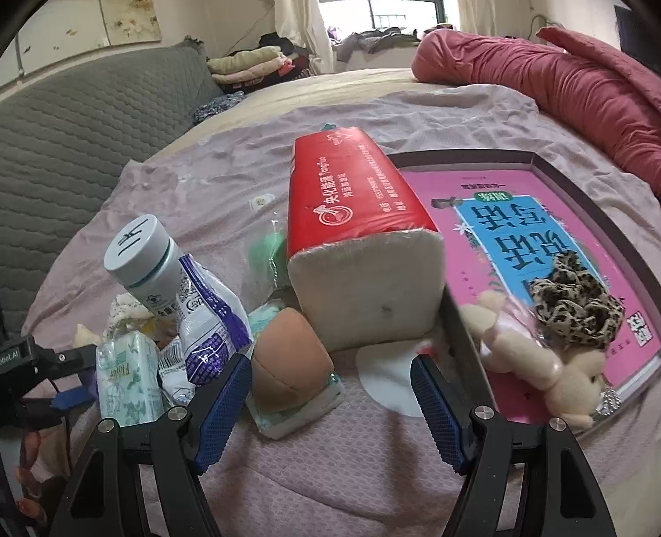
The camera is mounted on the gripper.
Operator: What's the depth of the spot at (191,115) in this frame? (Unit: cm)
Robot: About 110.5 cm.
Operator: i need the depth for the spot at (444,481)
(Unit: cm)
Robot: About 9.9 cm.
Operator: What's the distance to the spot at (221,188) from the camera position? (Unit: cm)
Robot: About 39.4 cm.
Operator: What's the camera's distance to the spot at (272,438)? (Unit: cm)
Robot: About 13.1 cm.
Operator: Which is more close to camera, the spot at (472,73) or the spot at (329,76)?
Robot: The spot at (472,73).
Operator: the spot at (537,245) further than 9 cm from cam
True or false?
Robot: True.
Operator: Estimate the distance that separates the spot at (191,115) and the spot at (472,73). (Unit: cm)
Robot: About 129.1 cm.
